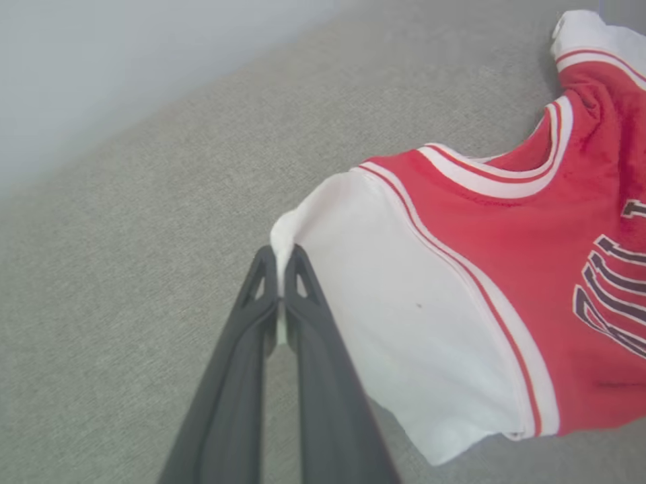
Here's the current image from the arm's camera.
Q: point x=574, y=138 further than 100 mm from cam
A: Yes.
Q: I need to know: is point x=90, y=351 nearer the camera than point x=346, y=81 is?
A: Yes.
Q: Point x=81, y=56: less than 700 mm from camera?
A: Yes.
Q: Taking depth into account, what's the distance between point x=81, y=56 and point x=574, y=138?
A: 534 mm.
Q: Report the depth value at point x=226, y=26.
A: 464 mm.
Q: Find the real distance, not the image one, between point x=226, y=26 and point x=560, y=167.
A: 468 mm.
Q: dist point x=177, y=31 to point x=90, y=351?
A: 431 mm.
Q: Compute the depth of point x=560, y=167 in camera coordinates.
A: 244 mm.
